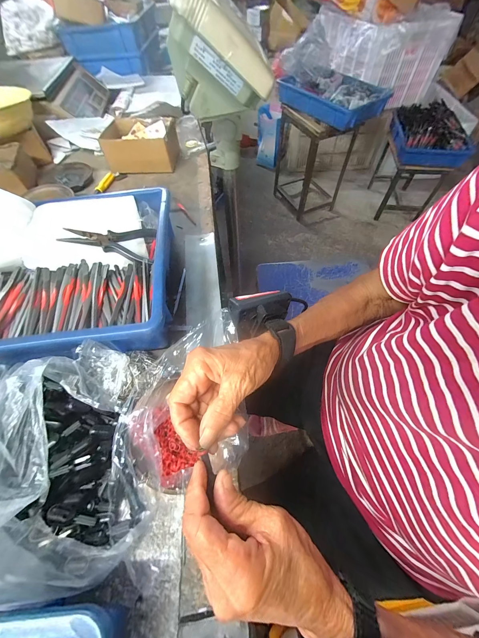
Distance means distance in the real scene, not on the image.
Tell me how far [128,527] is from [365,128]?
6.737 ft

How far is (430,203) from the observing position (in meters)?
1.304

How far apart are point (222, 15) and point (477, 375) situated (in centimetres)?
46.3

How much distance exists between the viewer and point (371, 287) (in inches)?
12.08

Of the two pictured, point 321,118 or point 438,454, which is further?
point 321,118

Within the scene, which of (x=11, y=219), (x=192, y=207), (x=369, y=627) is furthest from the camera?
(x=192, y=207)

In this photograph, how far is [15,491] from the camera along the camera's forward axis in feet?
0.611

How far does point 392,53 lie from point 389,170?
0.508 meters

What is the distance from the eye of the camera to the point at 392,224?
1398mm

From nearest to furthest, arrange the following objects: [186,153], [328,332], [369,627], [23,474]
1. [369,627]
2. [23,474]
3. [328,332]
4. [186,153]

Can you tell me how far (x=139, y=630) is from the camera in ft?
0.678

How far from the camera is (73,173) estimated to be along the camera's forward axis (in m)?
0.572

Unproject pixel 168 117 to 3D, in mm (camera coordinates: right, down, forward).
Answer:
(-165, -469, 568)

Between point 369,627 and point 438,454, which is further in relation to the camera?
point 438,454

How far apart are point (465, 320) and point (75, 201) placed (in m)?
0.501

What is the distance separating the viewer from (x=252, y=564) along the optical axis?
0.140 m

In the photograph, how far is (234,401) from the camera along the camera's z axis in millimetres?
198

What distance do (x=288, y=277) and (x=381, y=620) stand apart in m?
0.996

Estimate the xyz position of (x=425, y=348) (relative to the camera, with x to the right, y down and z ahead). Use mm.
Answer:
(154, 24, 203)

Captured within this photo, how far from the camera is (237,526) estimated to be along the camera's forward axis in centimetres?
16.7

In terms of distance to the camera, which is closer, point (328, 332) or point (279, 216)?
point (328, 332)

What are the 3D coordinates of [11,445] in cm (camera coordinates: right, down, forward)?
(-19.2, 10.7, 20.7)

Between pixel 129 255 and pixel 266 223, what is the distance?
1.201 metres
